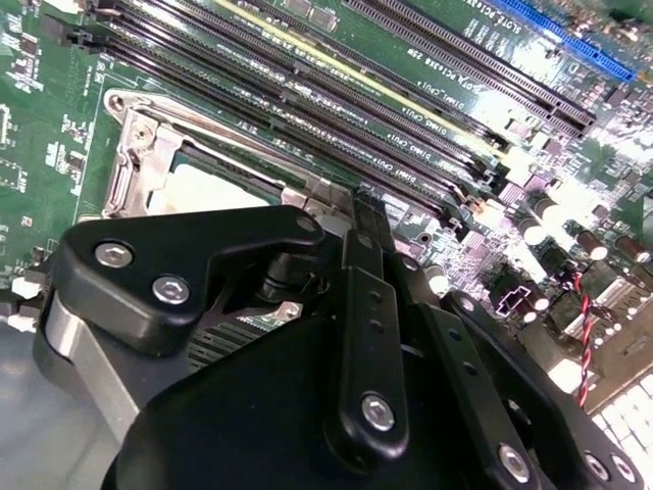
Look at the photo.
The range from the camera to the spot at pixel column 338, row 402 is 6.3 centimetres.
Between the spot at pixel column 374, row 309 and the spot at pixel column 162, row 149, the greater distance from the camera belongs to the spot at pixel column 162, row 149.
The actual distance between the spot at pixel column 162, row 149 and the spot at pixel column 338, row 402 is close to 11.7 centimetres.
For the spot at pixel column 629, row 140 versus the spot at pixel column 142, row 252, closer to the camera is the spot at pixel column 142, row 252.
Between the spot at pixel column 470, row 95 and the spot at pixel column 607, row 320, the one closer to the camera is the spot at pixel column 470, row 95.
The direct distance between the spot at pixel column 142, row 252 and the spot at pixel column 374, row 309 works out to 5.0 centimetres.
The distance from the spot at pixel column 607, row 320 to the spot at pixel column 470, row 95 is 10.5 centimetres.
